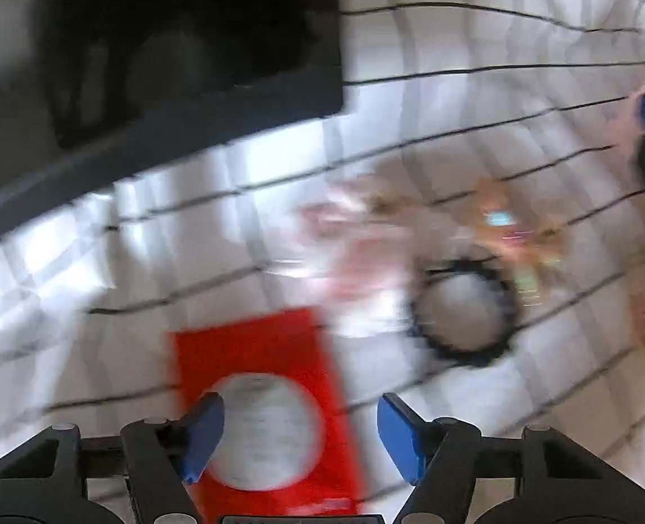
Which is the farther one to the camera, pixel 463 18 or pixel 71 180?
pixel 463 18

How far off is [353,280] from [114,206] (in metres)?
0.112

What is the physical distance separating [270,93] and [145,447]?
9.5 cm

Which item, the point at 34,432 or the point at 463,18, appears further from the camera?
the point at 463,18

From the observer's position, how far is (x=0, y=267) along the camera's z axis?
0.555 feet

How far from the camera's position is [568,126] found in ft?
0.774

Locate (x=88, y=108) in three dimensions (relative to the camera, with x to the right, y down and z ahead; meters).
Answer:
(-0.059, -0.041, 0.091)

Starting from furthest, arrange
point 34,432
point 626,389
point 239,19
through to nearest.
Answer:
point 626,389 → point 34,432 → point 239,19

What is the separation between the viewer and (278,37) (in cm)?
9.6

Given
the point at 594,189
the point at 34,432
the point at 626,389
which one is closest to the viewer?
the point at 34,432

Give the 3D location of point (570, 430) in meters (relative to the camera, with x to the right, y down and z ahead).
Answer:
(0.117, 0.075, 0.158)

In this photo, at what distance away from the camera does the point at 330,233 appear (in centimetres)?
17.1

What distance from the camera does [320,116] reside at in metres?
0.121

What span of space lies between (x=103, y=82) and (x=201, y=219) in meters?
0.103

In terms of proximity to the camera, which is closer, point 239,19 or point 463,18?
point 239,19

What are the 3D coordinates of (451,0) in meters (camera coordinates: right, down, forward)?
(0.071, -0.141, 0.185)

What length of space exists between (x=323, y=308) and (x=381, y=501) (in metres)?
0.088

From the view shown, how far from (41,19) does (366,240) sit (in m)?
0.129

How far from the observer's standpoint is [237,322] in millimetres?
182

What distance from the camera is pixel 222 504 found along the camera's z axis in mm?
147

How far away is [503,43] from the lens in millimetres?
214

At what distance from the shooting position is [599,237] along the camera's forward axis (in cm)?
20.2

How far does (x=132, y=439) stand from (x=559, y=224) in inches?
8.70
